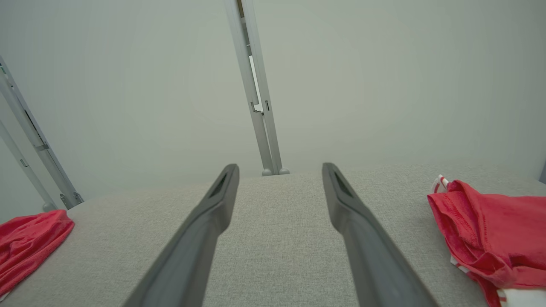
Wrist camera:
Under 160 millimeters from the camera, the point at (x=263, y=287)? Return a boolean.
False

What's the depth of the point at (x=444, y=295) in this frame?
7.8 inches, roughly.

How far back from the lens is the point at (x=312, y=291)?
The camera is 8.9 inches from the point at (x=312, y=291).

